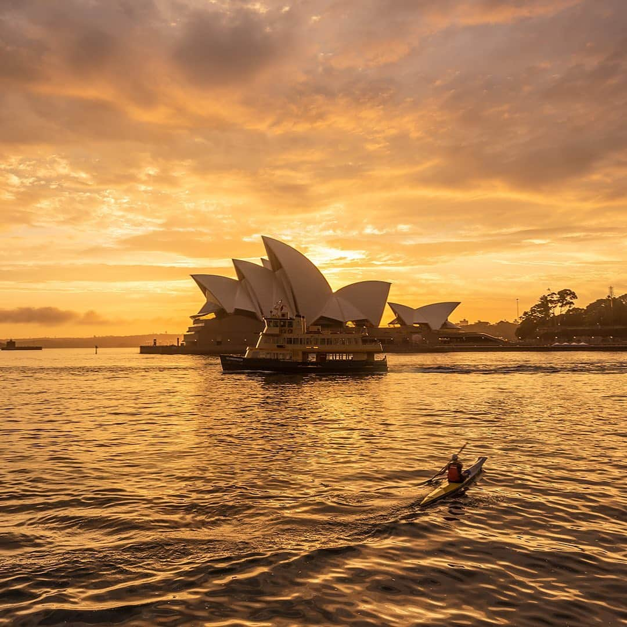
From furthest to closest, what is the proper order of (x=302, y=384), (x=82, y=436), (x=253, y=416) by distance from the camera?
1. (x=302, y=384)
2. (x=253, y=416)
3. (x=82, y=436)

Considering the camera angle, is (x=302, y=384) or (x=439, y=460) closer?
(x=439, y=460)

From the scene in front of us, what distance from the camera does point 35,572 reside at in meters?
10.5

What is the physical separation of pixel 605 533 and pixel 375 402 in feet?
94.1

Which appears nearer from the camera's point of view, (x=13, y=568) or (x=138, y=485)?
(x=13, y=568)

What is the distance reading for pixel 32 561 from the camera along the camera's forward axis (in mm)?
11047

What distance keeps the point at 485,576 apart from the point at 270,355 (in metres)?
56.2

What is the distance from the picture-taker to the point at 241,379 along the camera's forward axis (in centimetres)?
6303

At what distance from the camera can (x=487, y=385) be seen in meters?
55.8

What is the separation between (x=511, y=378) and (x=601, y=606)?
57751 millimetres

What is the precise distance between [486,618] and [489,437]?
18.1 metres

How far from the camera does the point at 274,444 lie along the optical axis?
23.6 meters

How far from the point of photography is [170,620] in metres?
8.61

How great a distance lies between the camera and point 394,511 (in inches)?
552

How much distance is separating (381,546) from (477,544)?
2.22 metres

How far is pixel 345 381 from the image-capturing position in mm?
61719

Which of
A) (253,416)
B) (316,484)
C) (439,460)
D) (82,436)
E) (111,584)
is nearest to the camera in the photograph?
(111,584)

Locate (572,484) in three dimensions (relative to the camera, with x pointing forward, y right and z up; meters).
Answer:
(16.73, 8.43, -5.56)

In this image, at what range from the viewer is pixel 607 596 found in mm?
9359

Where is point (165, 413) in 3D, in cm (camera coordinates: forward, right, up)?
(3606, -1040, -698)

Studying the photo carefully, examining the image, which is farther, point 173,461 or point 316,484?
point 173,461

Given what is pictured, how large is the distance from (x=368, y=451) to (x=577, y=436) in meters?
11.4

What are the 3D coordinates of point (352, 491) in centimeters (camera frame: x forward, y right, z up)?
(1582, 119, -547)
